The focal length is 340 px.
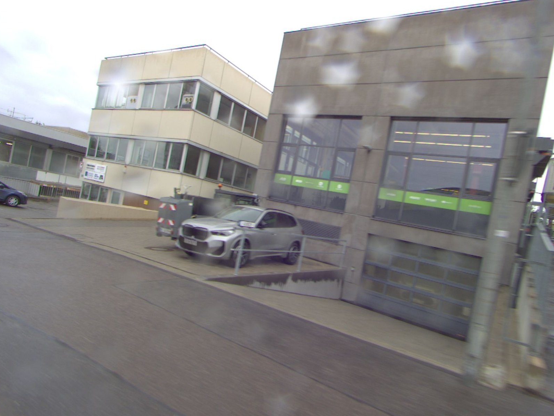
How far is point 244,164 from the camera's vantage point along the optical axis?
2193cm

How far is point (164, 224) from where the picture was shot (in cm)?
1016

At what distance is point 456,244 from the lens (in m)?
10.4

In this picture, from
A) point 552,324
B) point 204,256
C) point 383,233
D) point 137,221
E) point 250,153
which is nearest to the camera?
point 552,324

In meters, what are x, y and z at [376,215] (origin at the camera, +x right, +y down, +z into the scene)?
(3.60, 0.27, 12.13)

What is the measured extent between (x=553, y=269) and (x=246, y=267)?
6678 millimetres

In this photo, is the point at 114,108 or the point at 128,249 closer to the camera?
the point at 128,249

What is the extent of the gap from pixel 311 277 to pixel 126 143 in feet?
68.3

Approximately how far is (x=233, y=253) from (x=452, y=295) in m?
7.05

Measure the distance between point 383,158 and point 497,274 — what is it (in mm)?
9188

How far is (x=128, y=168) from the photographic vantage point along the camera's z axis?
2095 cm

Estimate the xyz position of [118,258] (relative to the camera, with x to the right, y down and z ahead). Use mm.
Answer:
(-3485, 1078, 7758)

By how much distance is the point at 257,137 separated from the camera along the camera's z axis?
23.7 meters

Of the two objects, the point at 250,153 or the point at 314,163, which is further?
the point at 250,153

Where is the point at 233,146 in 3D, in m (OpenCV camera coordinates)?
(-2.59, -3.56, 20.98)

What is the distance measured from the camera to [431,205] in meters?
11.1

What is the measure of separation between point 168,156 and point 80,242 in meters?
14.3

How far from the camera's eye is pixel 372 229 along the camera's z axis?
11945mm

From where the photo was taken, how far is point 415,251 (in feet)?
36.6

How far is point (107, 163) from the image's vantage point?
22.3 metres

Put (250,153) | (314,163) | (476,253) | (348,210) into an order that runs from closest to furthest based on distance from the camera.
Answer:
1. (476,253)
2. (348,210)
3. (314,163)
4. (250,153)

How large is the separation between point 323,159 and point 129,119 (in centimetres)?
1210

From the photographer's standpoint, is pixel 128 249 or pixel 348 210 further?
pixel 348 210
